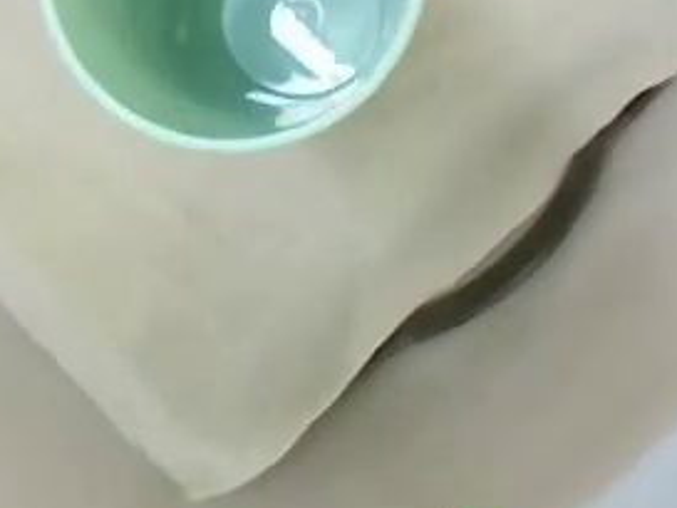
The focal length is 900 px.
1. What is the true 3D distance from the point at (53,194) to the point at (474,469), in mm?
214 mm
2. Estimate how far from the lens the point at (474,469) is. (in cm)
38.0 cm
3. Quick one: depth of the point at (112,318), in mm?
358 mm
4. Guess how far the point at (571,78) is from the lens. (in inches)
13.2 in
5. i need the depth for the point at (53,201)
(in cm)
35.6 cm
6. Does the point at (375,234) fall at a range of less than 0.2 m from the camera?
no
